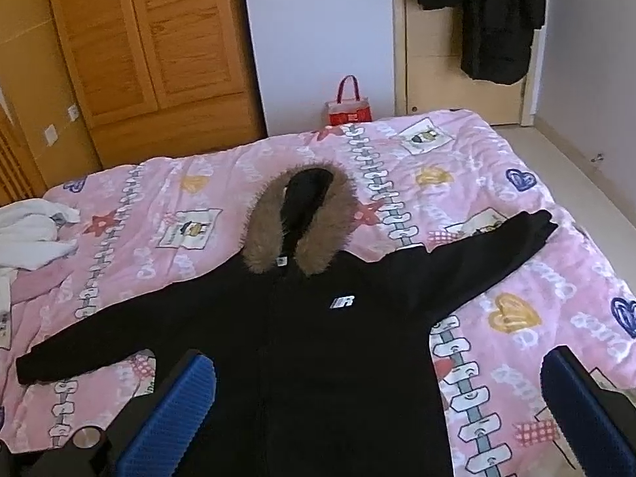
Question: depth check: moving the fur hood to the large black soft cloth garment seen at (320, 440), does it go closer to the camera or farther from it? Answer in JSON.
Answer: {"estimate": "closer"}

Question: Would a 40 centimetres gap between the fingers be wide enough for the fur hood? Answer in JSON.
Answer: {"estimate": true}

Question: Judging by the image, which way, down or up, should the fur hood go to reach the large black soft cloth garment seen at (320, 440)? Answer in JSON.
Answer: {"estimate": "down"}

